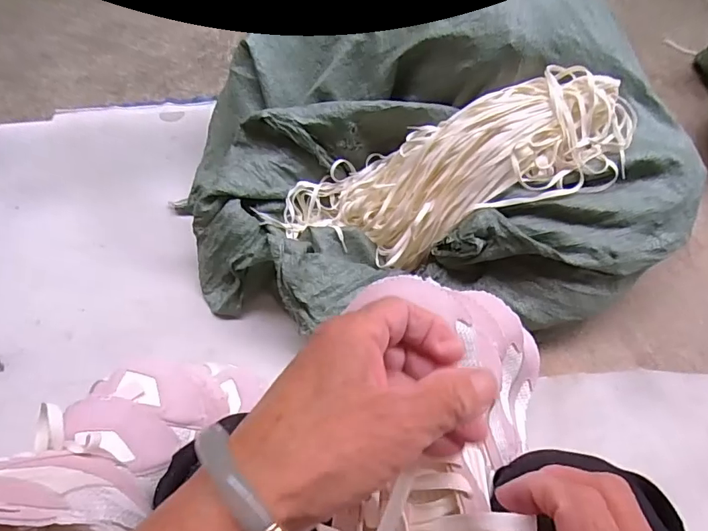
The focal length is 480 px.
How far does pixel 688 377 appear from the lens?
2.544 ft

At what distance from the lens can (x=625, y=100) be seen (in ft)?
2.423

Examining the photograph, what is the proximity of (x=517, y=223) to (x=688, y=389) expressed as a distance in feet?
1.280

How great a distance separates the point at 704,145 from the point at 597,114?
0.612 meters

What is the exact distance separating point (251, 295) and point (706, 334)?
0.756 metres

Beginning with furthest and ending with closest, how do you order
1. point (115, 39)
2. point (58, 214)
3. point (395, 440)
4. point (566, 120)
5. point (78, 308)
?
1. point (115, 39)
2. point (58, 214)
3. point (78, 308)
4. point (566, 120)
5. point (395, 440)

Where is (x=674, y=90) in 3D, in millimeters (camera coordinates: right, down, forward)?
(796, -434, 1216)

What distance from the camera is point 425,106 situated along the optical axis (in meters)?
0.765

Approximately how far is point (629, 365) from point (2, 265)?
1049mm

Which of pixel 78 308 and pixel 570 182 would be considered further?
pixel 78 308

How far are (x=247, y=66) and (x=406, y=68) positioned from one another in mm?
275

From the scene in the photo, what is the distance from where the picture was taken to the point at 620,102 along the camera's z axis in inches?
28.92

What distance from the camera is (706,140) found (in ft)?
3.585

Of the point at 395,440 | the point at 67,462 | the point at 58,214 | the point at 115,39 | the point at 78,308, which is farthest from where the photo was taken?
the point at 115,39

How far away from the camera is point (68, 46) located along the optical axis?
48.24 inches

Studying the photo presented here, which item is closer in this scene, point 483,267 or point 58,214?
point 483,267

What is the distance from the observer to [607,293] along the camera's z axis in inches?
29.21

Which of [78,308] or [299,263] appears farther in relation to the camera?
[78,308]

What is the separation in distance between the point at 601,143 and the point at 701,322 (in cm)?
36.5

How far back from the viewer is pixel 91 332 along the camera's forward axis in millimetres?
769

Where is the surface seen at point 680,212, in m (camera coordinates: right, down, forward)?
(0.485, -0.079, 0.728)

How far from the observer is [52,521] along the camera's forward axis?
246 millimetres

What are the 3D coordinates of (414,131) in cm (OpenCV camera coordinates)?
(9.8, -21.7, 78.2)
